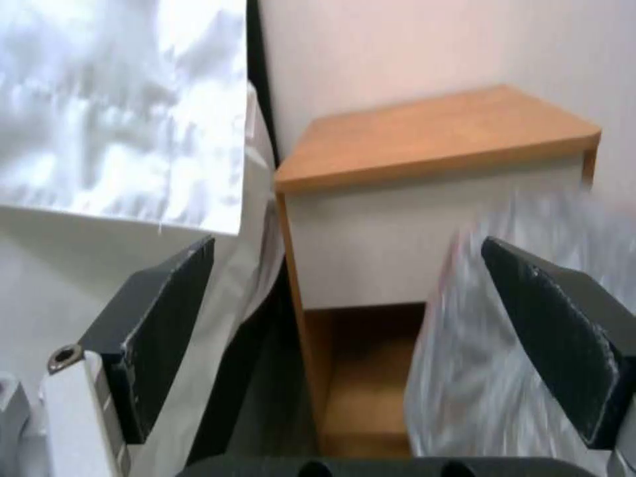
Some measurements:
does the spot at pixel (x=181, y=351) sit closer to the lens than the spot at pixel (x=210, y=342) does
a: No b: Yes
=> b
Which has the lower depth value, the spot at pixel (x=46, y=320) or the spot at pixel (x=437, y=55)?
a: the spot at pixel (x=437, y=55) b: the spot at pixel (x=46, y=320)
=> b
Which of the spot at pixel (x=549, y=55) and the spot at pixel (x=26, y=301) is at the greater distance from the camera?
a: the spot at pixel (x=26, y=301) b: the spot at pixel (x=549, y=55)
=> b
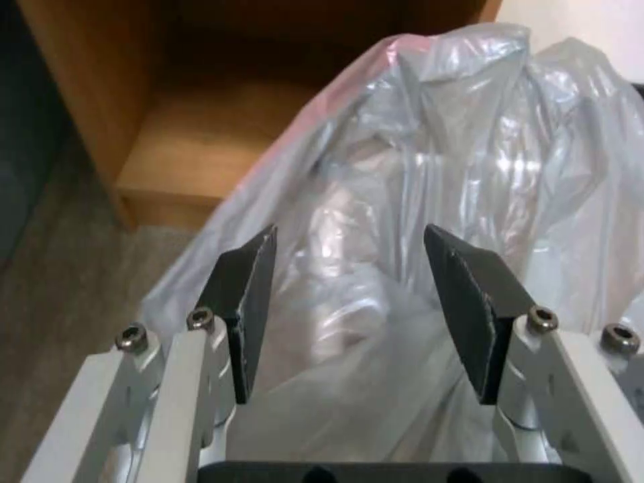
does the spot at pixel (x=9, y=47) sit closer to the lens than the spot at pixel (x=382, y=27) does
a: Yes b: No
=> a
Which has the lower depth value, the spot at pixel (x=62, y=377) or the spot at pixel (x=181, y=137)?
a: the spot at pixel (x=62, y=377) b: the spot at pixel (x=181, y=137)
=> a
